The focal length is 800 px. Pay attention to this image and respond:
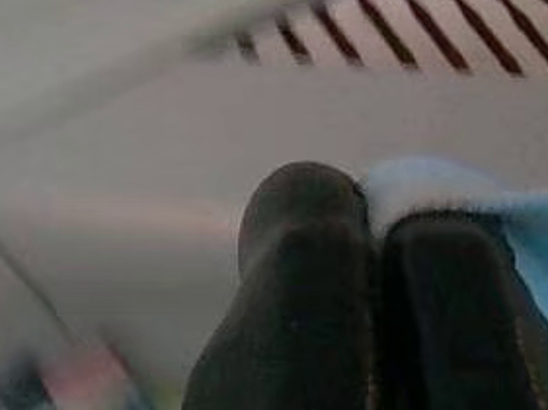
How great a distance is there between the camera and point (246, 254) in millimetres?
87

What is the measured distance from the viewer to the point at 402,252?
0.244 ft

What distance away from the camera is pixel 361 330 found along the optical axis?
6.6cm

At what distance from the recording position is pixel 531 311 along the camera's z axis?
0.071 m

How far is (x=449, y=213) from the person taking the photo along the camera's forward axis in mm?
81

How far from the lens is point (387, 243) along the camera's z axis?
7.8 cm

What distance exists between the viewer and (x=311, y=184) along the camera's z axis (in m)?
0.087
